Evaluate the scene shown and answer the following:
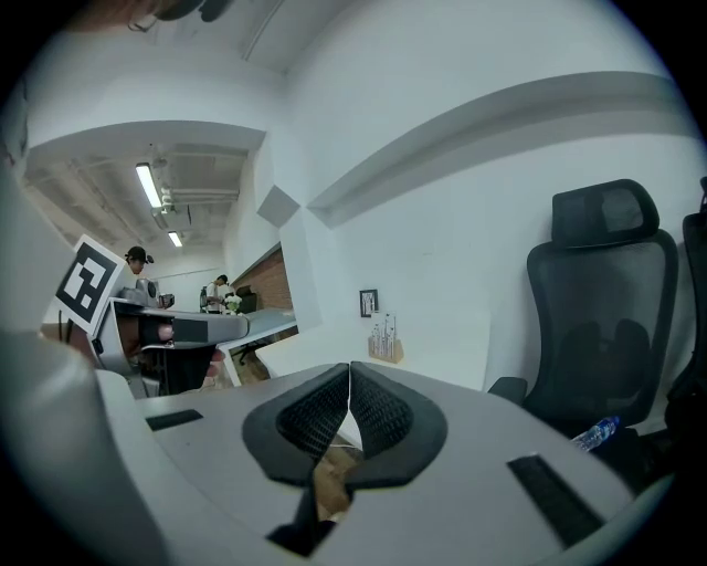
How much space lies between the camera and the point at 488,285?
50.7 cm

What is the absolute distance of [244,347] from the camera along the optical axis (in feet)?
7.88

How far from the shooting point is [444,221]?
58.4 cm

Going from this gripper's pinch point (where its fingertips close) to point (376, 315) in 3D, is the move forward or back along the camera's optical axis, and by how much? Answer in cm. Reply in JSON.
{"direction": "forward", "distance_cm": 38.1}

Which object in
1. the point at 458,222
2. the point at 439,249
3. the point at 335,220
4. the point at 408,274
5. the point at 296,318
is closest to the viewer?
the point at 458,222

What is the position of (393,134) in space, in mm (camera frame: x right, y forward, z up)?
(155, 487, 542)

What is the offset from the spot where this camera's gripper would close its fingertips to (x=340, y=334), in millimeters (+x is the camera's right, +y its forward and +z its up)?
(-41, 624, -184)

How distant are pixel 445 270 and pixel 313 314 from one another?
0.78 metres

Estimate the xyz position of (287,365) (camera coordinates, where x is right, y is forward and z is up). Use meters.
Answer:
(-0.217, 0.516, -0.285)

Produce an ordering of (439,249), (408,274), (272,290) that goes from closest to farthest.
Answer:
(439,249)
(408,274)
(272,290)

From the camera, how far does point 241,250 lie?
8.599 ft

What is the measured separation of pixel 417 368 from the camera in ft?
1.24

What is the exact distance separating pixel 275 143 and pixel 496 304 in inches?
56.72

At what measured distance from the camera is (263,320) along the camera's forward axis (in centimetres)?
146.7

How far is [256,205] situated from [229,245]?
3484 millimetres

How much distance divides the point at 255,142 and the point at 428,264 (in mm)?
1444

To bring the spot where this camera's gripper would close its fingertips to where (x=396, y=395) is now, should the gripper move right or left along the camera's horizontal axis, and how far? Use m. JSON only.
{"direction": "right", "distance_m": 0.026}

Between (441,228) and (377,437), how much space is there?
0.69m

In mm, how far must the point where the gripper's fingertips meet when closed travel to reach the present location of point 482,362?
413

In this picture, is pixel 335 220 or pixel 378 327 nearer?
pixel 378 327

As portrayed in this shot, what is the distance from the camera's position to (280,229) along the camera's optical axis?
1.20m

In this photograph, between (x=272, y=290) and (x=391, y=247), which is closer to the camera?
(x=391, y=247)

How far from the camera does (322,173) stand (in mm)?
791

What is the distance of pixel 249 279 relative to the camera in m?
2.89

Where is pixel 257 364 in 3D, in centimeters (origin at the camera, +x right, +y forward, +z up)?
(-131.9, 204.3, -116.5)

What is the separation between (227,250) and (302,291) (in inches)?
171.81

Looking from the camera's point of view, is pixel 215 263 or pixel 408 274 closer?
pixel 408 274
